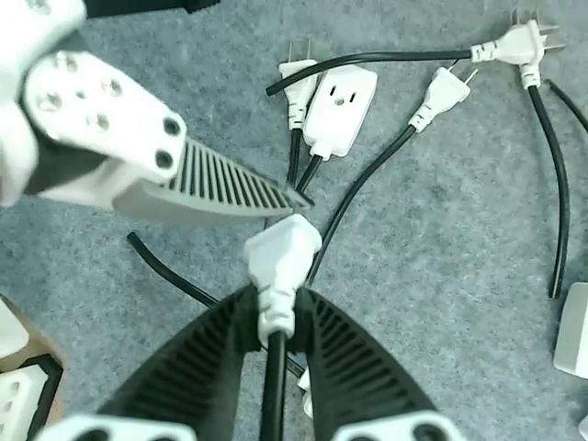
(1) How far apart are the spot at (190, 112) and the spot at (165, 269) in real space, point to point in cm? Answer in a sentence.
Solution: It's about 9.5 centimetres.
(2) Distance between the spot at (151, 41) and the spot at (253, 136) please
I need it in cm. Tell me briefly.
Solution: Close to 8.8 centimetres.
(3) How far is the spot at (548, 96) from me, looking through this camera in cm? Answer in a sentence.
Solution: The spot at (548, 96) sits about 25.7 centimetres away.
(4) Estimate depth: the spot at (141, 339). I need it in cm. Answer in a sentence.
Solution: The depth is 22.5 centimetres.
(5) Estimate depth: the spot at (253, 136). I need it in cm. Tell me briefly.
Solution: Around 24.7 centimetres.
(6) What's the z-distance of the spot at (165, 269) from the camera in cm? Tell me briefly.
Solution: Estimated at 22.5 centimetres.
(7) How much farther off is the spot at (151, 41) than the spot at (11, 129) in cm? Tell me briefly.
Solution: Around 16.4 centimetres, I think.
(8) Camera-to-spot at (190, 112) range in cm? Tell me briefly.
Solution: 24.9 centimetres from the camera.
